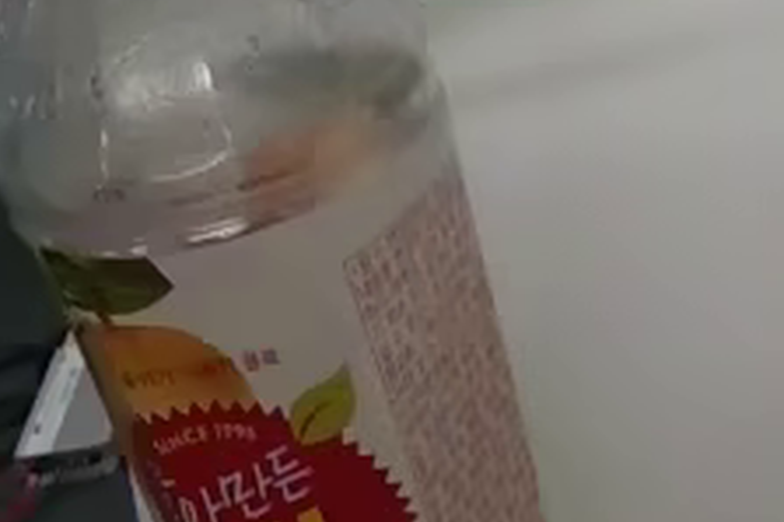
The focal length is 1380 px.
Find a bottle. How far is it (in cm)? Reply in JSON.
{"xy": [246, 183], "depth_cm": 17.7}
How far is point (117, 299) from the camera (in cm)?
18.5
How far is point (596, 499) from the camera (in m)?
0.337
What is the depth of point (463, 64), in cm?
60.6
